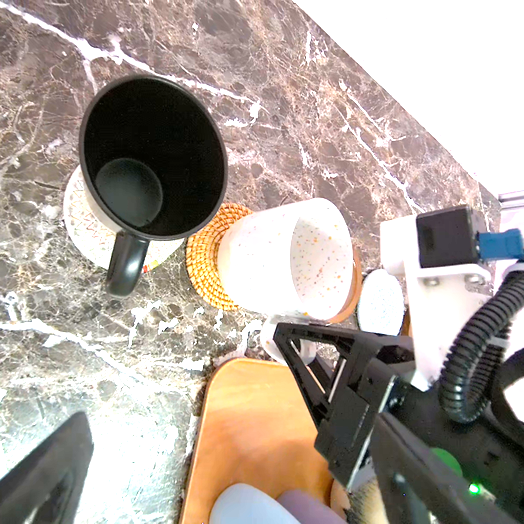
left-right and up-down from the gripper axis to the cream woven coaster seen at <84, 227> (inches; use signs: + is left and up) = [4.7, 0.1]
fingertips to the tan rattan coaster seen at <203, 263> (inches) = 8.1
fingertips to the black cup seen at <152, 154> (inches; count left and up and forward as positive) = [2.5, 2.1, 7.5]
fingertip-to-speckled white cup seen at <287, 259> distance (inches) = 5.1
